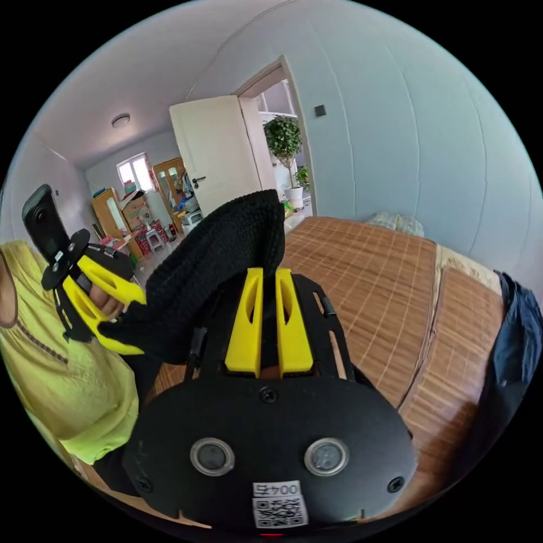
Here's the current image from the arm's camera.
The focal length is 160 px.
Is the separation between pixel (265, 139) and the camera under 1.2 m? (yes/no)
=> No.
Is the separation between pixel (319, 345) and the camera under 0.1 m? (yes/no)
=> Yes.
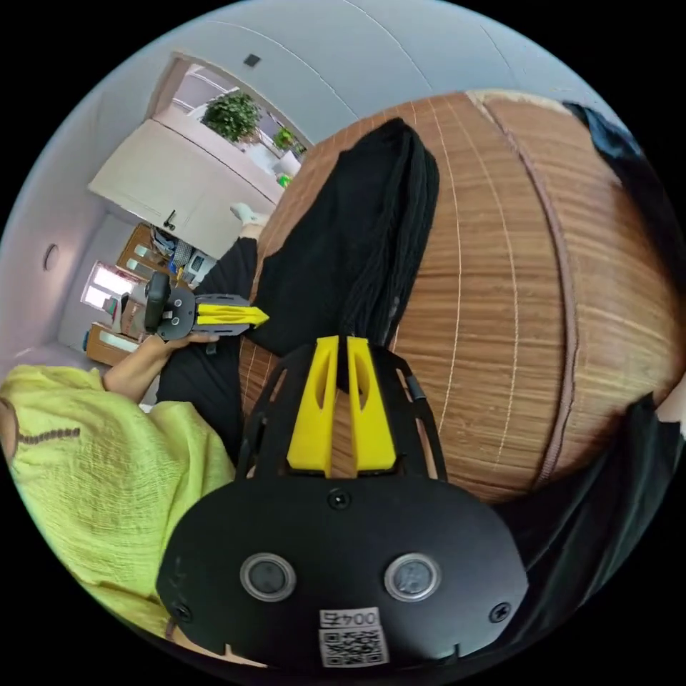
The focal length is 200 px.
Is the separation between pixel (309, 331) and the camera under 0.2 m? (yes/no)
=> No.
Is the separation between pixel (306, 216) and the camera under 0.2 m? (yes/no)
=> No.
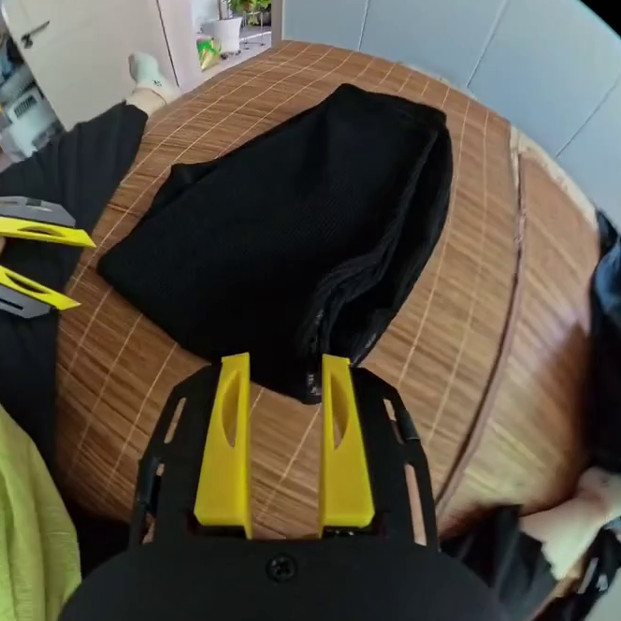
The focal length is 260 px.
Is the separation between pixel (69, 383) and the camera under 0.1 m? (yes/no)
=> No.
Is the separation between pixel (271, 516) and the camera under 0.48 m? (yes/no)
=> Yes.
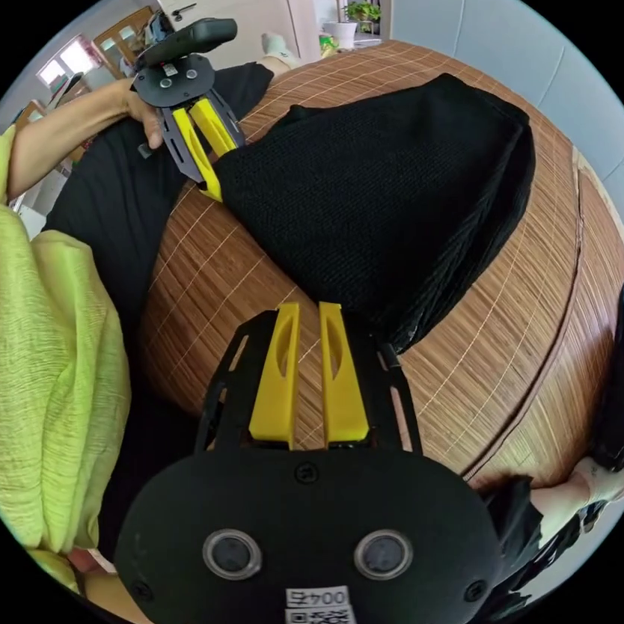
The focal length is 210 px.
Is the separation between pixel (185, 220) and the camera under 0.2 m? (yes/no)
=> No.
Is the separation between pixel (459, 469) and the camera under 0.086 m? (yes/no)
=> No.
